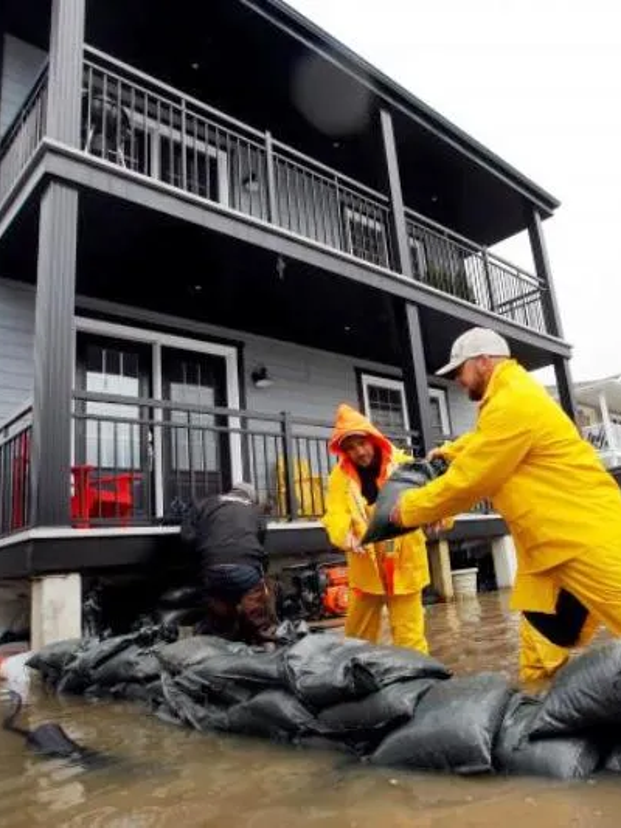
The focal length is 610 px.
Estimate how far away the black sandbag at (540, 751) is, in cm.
162.0
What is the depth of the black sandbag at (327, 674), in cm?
211.3
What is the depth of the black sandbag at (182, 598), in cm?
471.5
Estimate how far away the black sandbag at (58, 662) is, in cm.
373.0
